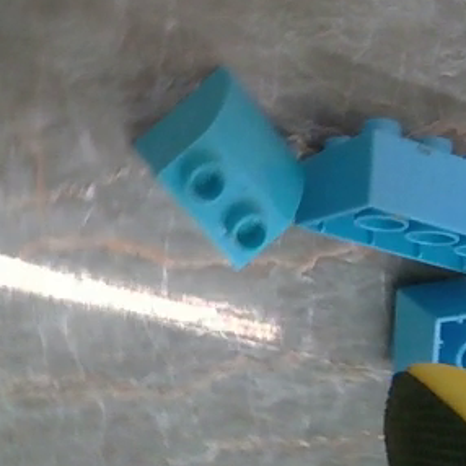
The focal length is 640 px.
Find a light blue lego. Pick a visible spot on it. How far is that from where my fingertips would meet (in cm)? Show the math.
Where the fingertips would meet: pixel (150, 393), depth ≈ 9.4 cm
Light blue lego: pixel (217, 153), depth ≈ 13.9 cm
Ahead = object depth − fingertip depth = 13.9 − 9.4 = 4.5 cm
Right of the fingertips ≈ 1.5 cm
Down from the fingertips ≈ -3.5 cm
Straight-line distance = √(ahead² + right² + down²) = √(4.5² + 1.5² + (-3.5)²) = 5.9 cm
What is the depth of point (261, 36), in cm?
16.5
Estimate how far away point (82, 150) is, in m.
0.163
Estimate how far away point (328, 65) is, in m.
0.171
